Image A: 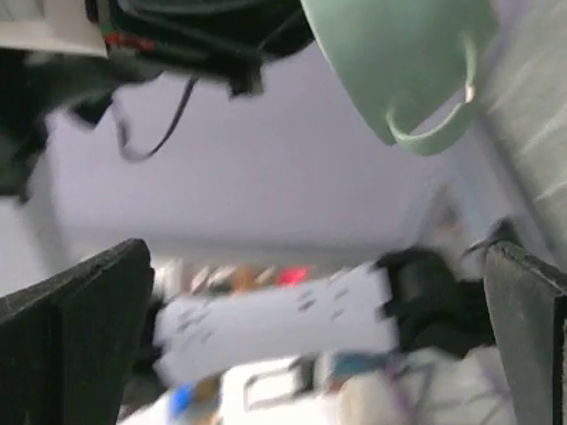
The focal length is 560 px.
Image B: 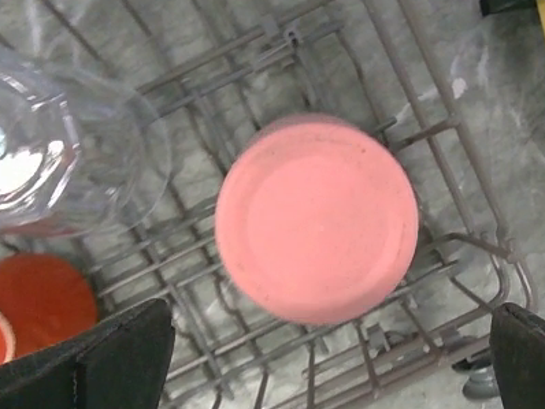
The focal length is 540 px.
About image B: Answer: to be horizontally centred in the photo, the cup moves right.
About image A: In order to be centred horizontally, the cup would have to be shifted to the left.
